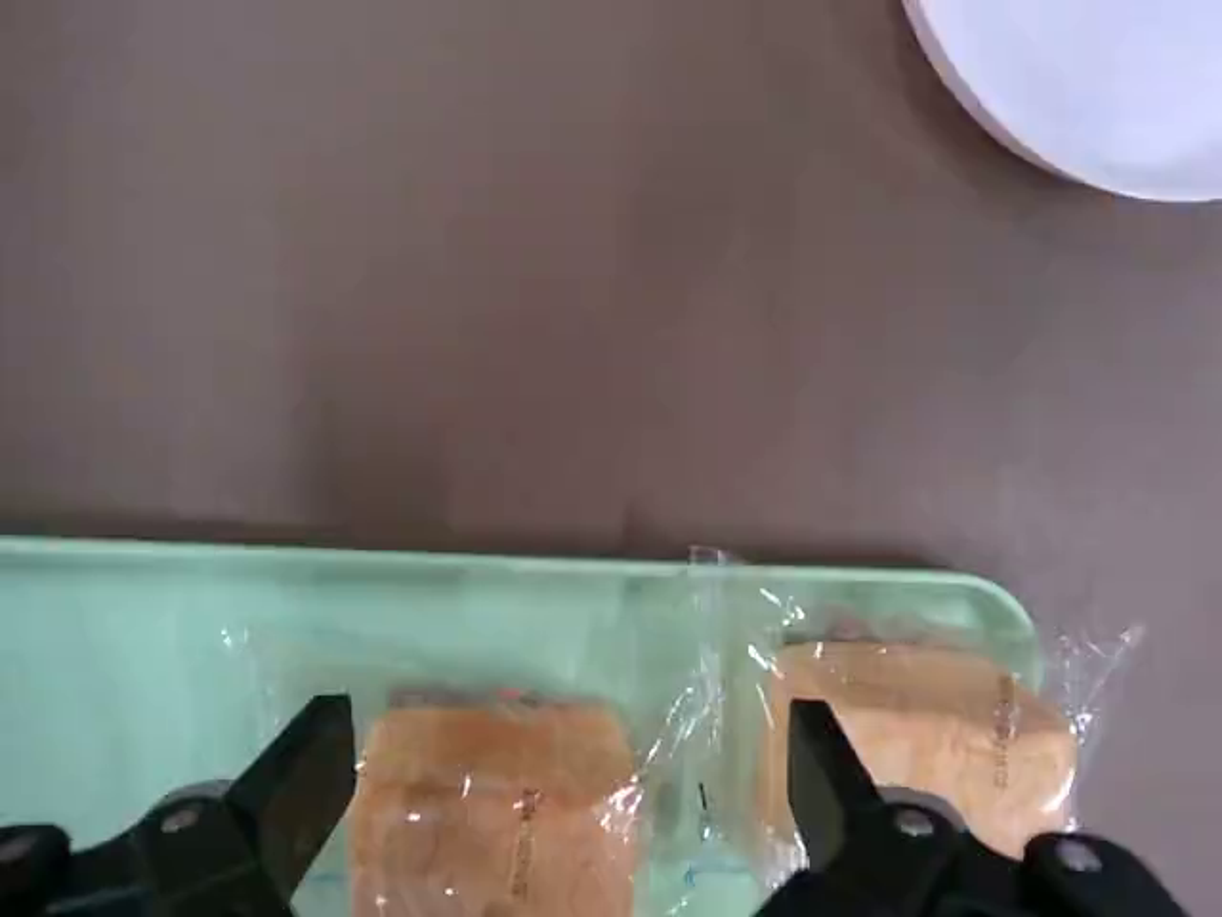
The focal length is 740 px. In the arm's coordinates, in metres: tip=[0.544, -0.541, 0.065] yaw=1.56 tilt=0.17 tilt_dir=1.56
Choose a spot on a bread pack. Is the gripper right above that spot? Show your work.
Bread pack: at (503, 803)
Where the gripper would land: (553, 612)
Offset right in the picture ≈ -0.016 m
Offset up in the picture ≈ -0.031 m
Picture right, in the arm's axes = (cos(yaw), sin(yaw)) = (cos(1.56), sin(1.56)) = (0.011, 1.000)
Picture up, in the arm's axes = (-sin(yaw), cos(yaw)) = (-1.000, 0.011)
Move = offset right × picture right + offset up × picture up = -0.016 × (0.011, 1.000) + (-0.031) × (-1.000, 0.011) = (0.031, -0.016) m
Target = tip + move = (0.544, -0.541) + (0.031, -0.016) = (0.575, -0.557) m
Distance to move = √(0.031² + (-0.016)²) = 0.035 m
Lined up (within 0.02 m)? 0.035 ≥ 0.02, so no
